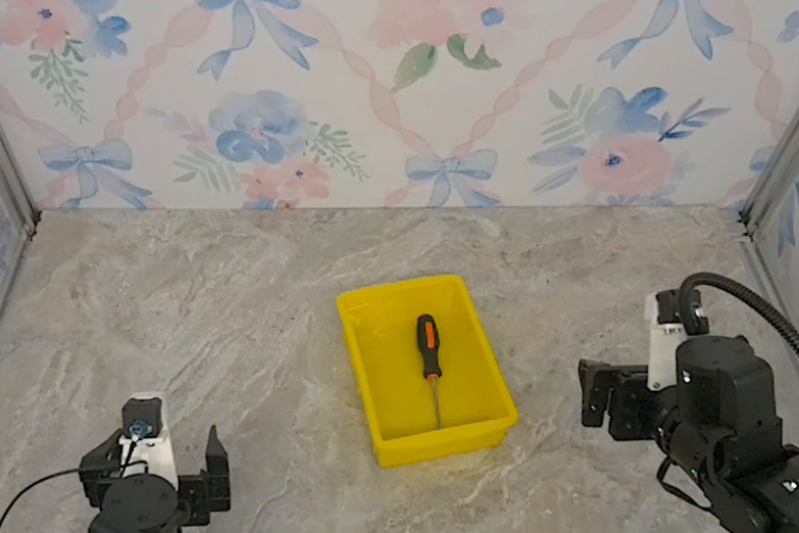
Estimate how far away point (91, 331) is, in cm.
108.9
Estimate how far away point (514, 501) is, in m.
0.929
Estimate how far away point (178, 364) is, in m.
1.052
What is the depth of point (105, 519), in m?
0.583
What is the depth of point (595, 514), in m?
0.919
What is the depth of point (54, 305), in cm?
111.5
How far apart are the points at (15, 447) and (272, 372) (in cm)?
34.1
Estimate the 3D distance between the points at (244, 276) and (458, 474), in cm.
43.5
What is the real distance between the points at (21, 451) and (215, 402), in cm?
24.9
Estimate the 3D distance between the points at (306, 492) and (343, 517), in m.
0.056
